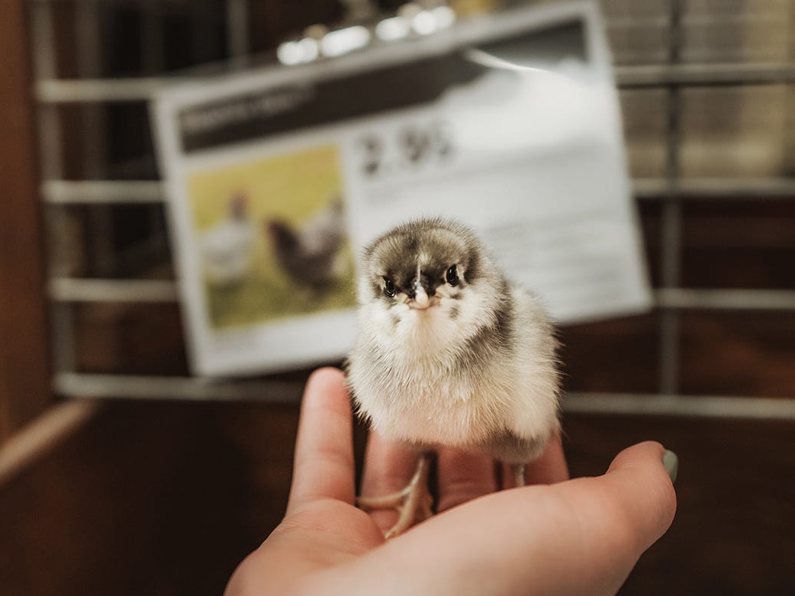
will need to grip the baby chick, how wide is it
[centimeters]
6.0
